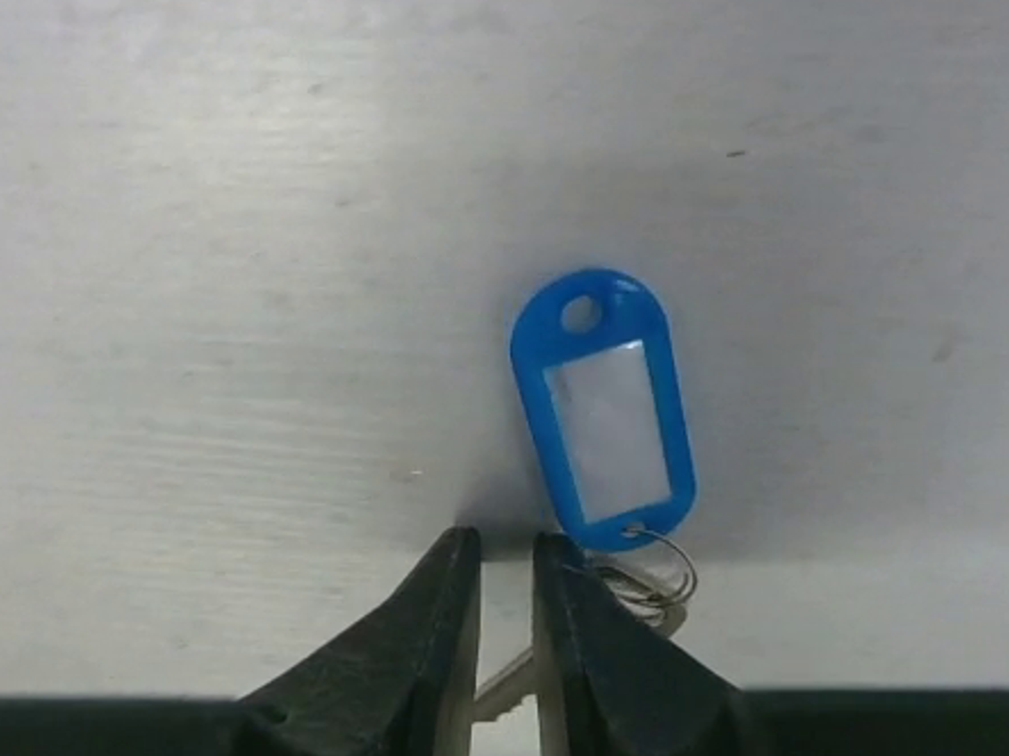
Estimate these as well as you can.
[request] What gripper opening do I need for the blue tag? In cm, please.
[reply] 2.2 cm
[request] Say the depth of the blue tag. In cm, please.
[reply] 13.1 cm
